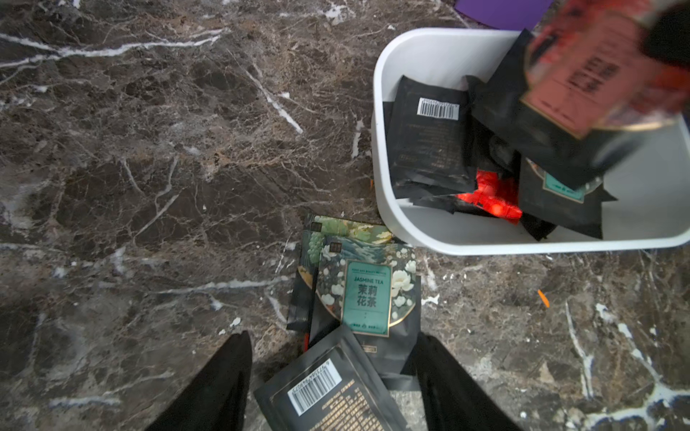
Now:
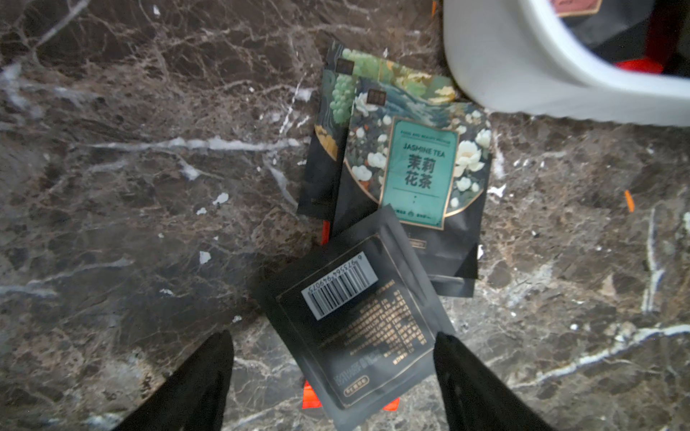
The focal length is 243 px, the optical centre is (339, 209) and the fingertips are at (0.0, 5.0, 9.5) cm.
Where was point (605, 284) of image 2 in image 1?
[542, 372]
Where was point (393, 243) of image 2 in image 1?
[351, 351]
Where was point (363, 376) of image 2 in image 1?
out of view
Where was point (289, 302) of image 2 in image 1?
[278, 402]
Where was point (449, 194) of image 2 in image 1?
[390, 310]
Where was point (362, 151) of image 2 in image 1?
[328, 284]
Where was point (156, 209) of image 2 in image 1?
[193, 333]
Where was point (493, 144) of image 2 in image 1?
[423, 266]
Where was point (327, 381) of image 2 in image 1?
out of view
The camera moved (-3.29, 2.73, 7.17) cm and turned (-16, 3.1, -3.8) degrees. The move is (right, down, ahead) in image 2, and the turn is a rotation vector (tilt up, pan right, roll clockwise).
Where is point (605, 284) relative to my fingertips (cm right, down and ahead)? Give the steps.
Same point in image 1: (542, 372)
Lens distortion: small
With the camera's turn undone = (542, 372) rotated by (16, -3.1, 3.8) degrees = (489, 293)
Disparity in x = 489 - 605 = -116 px
Pixels from centre = 489 - 339 = 150 px
Depth = (focal length * move right - pixels from centre * move ahead) / disparity = (243 * (-3.29) - 150 * 7.17) / (-116) = (-799.47 - 1075.5) / (-116) = -1874.97 / (-116) = 16.2 cm
Right of the camera ~ 17.9 cm
Down from the camera ~ 4.7 cm
Offset = (right, down, depth) - fingertips = (17.9, 4.7, 16.2) - (0.0, 5.0, 9.5) = (17.9, -0.3, 6.7) cm
Between the fingers? no
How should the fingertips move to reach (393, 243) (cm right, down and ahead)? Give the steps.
Same point in image 1: (351, 351)
Lens distortion: small
With the camera's turn undone = (351, 351) rotated by (16, -3.1, 3.8) degrees = (331, 271)
Disparity in x = 331 - 393 = -62 px
Pixels from centre = 331 - 339 = -8 px
Depth = (focal length * move right - pixels from centre * move ahead) / disparity = (243 * (-3.29) - (-8) * 7.17) / (-62) = (-799.47 - (-57.36)) / (-62) = -742.11 / (-62) = 12.0 cm
Right of the camera = (x - centre x) * depth / focal length = (393 - 339) * 12.0 / 243 = 2.7 cm
Down from the camera = (y - centre y) * depth / focal length = (243 - 209) * 12.0 / 243 = 1.7 cm
Offset = (right, down, depth) - fingertips = (2.7, 1.7, 12.0) - (0.0, 5.0, 9.5) = (2.7, -3.3, 2.5) cm
Between the fingers? no
